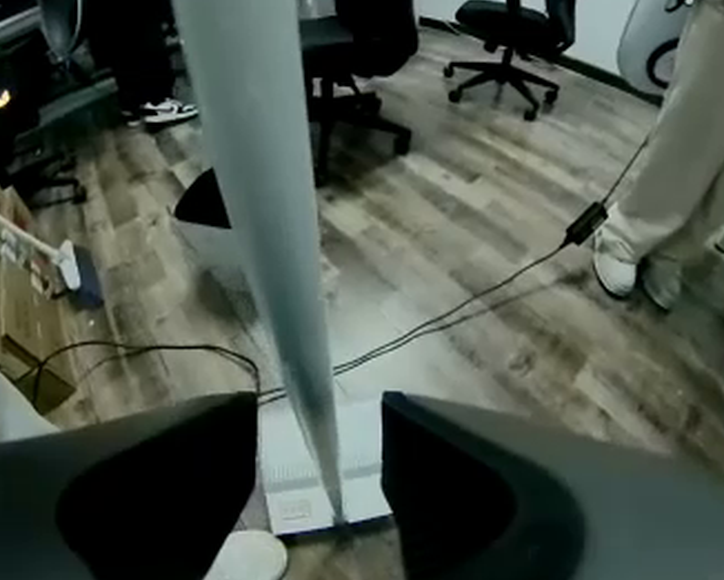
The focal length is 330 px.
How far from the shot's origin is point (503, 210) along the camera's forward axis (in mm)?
1078

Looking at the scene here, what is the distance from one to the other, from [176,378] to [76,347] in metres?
0.329

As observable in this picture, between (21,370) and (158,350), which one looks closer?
(21,370)

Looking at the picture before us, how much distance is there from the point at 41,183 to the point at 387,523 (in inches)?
64.10

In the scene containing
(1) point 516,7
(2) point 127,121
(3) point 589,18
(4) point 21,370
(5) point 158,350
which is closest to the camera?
(4) point 21,370

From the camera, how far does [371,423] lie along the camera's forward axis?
2.127 ft

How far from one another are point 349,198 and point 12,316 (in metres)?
0.990

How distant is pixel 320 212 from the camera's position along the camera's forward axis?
1042 millimetres

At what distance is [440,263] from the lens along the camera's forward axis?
0.941m

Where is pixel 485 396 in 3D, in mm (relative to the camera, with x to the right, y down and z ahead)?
(270, 236, 732)

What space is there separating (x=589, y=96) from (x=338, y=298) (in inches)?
83.03

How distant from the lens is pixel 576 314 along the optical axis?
856 millimetres

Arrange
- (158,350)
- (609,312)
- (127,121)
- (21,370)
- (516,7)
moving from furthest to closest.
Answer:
(127,121), (516,7), (609,312), (158,350), (21,370)

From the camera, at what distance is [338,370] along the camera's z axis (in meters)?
0.757

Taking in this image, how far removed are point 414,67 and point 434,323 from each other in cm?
181.6

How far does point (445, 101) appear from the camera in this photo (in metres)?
1.562

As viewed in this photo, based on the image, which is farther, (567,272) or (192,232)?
(567,272)

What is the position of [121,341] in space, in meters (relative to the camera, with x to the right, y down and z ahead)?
(-0.613, 0.154, 0.748)

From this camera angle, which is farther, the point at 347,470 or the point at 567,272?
the point at 567,272

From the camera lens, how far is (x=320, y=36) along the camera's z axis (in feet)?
2.755

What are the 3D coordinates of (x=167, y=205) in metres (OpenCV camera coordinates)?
(-0.692, -0.287, 1.050)

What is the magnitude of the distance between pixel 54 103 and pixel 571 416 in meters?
3.416

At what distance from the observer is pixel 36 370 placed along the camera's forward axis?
54.2 cm
